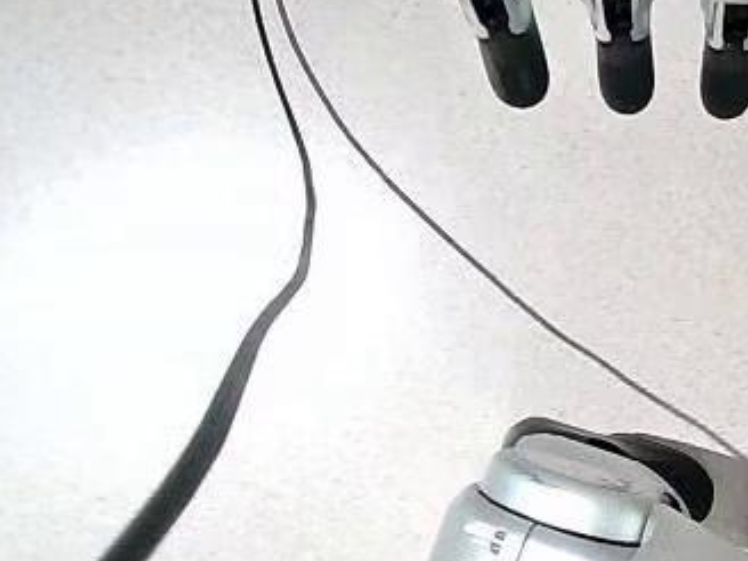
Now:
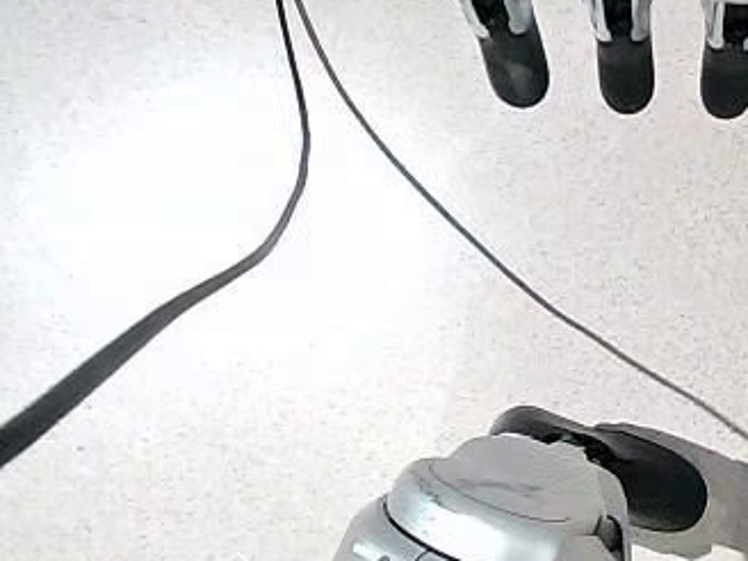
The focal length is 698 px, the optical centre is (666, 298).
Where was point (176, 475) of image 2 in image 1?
[198, 515]
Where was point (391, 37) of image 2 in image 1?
[379, 80]
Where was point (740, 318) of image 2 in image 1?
[729, 317]
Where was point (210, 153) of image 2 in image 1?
[213, 200]
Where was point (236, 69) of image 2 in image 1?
[233, 119]
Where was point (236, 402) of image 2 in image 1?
[253, 438]
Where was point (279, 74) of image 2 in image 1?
[276, 124]
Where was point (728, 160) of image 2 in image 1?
[705, 170]
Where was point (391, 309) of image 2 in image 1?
[398, 335]
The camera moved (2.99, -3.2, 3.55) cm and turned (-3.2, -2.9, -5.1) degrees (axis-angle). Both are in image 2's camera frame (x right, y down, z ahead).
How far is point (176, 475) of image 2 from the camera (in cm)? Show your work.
In image 1: (198, 515)
Lens distortion: too large to triangulate
Estimated depth ≈ 57.7 cm
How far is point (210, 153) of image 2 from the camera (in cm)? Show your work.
In image 1: (213, 200)
Lens distortion: too large to triangulate
Estimated depth ≈ 59.9 cm
